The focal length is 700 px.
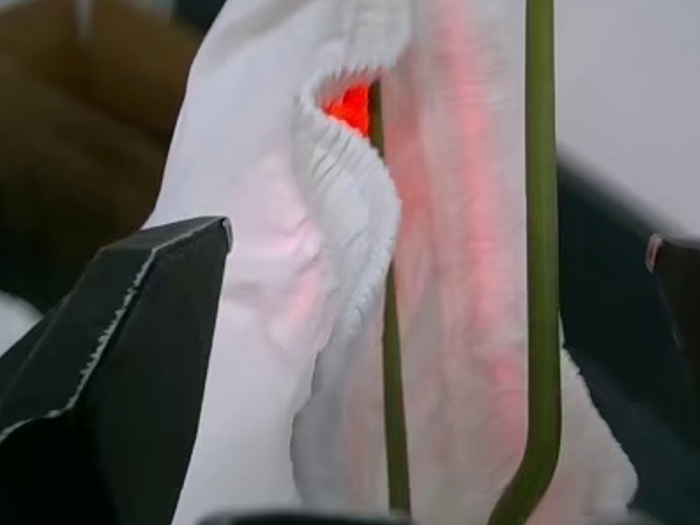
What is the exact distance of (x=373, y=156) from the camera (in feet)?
0.449

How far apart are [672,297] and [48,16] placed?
94.3cm

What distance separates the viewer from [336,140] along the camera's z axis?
13.9 centimetres

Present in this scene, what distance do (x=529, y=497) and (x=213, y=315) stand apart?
0.056 meters

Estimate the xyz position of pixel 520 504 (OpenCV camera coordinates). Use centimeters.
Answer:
(2.7, 3.8, 11.2)

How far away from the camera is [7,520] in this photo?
6.0 centimetres

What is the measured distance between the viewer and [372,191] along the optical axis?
0.440 feet

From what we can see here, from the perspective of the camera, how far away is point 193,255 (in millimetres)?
89

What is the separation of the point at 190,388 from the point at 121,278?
20 mm

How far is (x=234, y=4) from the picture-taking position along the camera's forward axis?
17.5 cm

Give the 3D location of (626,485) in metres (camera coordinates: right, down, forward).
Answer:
(0.043, 0.035, 0.110)

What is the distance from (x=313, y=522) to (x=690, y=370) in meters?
0.063

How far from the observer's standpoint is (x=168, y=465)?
8.0 centimetres

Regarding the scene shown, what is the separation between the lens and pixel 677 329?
0.096m

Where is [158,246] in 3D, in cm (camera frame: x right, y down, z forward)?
(-2.2, -0.2, 8.1)

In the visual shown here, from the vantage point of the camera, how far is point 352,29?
15.5cm
